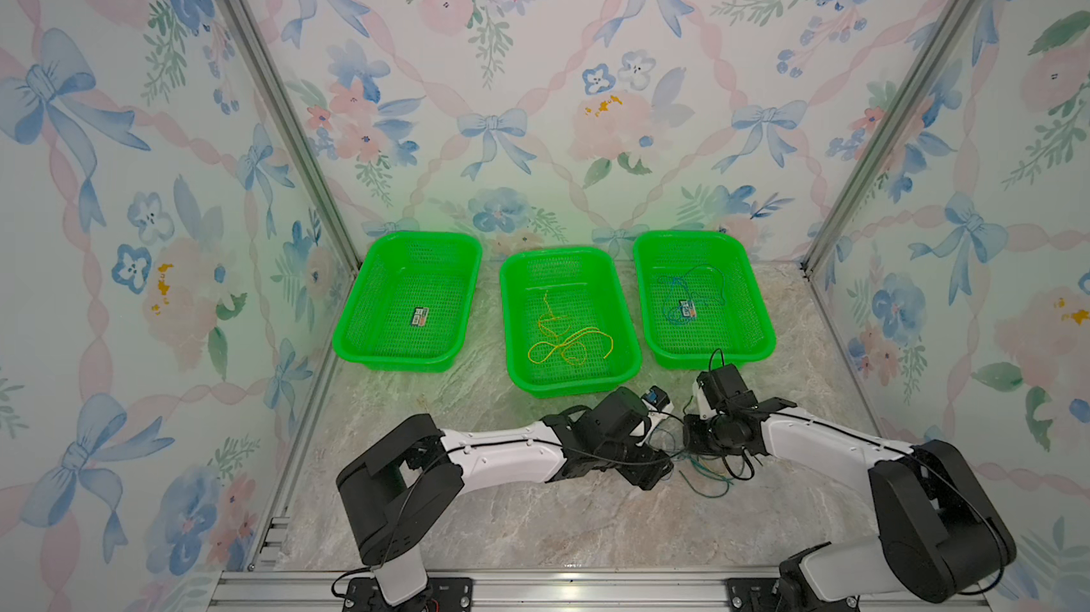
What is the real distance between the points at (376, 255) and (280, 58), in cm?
42.9
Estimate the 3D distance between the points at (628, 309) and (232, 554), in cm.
83.9
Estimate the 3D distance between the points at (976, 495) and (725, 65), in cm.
77.6
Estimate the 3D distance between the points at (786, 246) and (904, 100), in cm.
40.7
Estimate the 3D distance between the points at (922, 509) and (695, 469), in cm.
46.5
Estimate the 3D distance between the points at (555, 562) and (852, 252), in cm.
94.5
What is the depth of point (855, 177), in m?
1.046
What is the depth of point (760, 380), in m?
1.021
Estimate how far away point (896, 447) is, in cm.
50.3
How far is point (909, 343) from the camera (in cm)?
93.3
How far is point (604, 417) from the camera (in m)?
0.666
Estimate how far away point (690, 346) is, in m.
1.074
